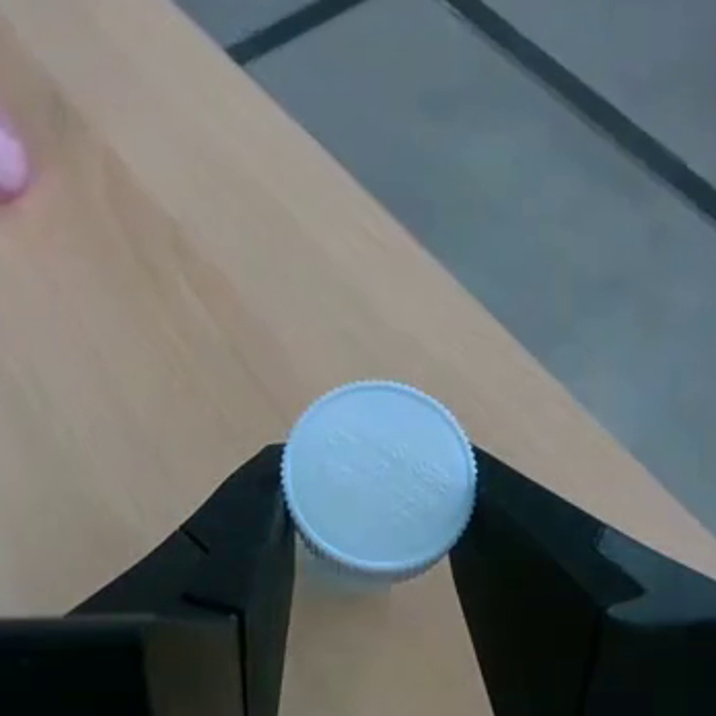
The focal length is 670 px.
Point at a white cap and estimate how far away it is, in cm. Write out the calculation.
Location: (377, 470)
Edges: (378, 381), (378, 579)
Apparent size = 579 - 381 = 198 px
Real size ≈ 2.7 cm
Distance from the camera = focal length × real size / apparent size = 670 × 2.7 / 198 = 9.1 cm
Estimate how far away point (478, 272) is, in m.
1.323
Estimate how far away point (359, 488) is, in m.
0.090
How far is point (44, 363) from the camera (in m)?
0.164
